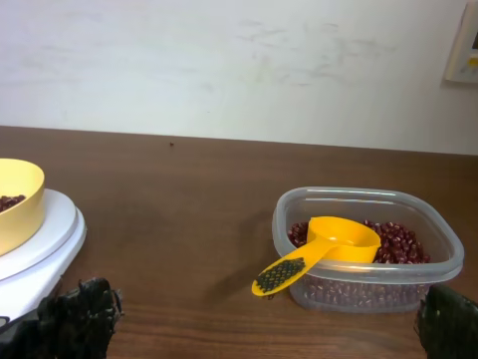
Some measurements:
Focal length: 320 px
From the fingertips, how far forward (along the gripper axis) is the yellow scoop? Use millimetres. Return JSON. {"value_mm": 144}
Which way is the container near (348, 287) from the fingertips, left or right, and how far? Use millimetres. Return JSON. Use signs: + is left. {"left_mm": -63}
Exercise: find the lateral displacement from the fingertips to the yellow scoop. Use millimetres. Return JSON. Positive means left. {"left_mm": -48}
how far sideways is the scale near (2, 285) from the tool tip
Use millimetres. Return JSON. Positive means left. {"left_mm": 223}
how much do we shift the wrist sideways to center the fingers on the bowl near (0, 178)
Use millimetres. Return JSON. Positive means left. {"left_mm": 273}
Going 100 mm along the direction the fingers point: short of the bowl near (0, 178) still? Return JSON. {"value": true}
How much farther forward along the tool axis is the container near (348, 287) than the fingertips? Use millimetres. Return JSON. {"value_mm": 135}
